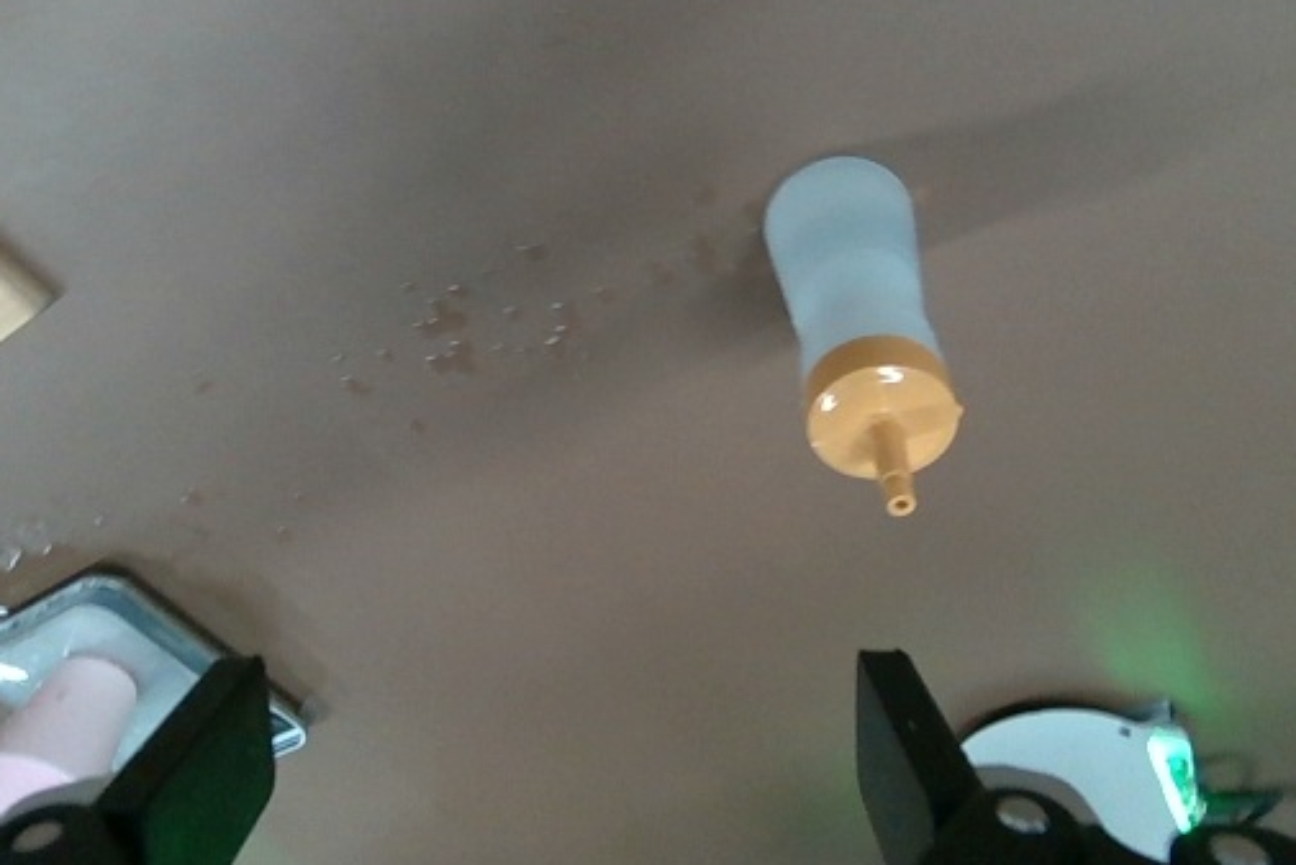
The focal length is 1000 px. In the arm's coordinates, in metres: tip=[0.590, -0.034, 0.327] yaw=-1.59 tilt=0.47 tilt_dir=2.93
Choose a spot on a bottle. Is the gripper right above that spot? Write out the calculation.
Bottle: at (853, 288)
Where the gripper would land: (671, 30)
Error right in the image ≈ 0.077 m
Error up in the image ≈ -0.069 m
Image right, in the arm's axes = (cos(yaw), sin(yaw)) = (cos(-1.59), sin(-1.59)) = (-0.019, -1.000)
Image up, in the arm's axes = (-sin(yaw), cos(yaw)) = (1.000, -0.019)
Move = error right · image right + error up · image up = 0.077 · (-0.019, -1.000) + (-0.069) · (1.000, -0.019) = (-0.070, -0.076) m
Goal = tip + move = (0.590, -0.034) + (-0.070, -0.076) = (0.520, -0.110) m
Distance to move = √((-0.070)² + (-0.076)²) = 0.103 m
Lined up (within 0.02 m)? 0.103 ≥ 0.02, so no
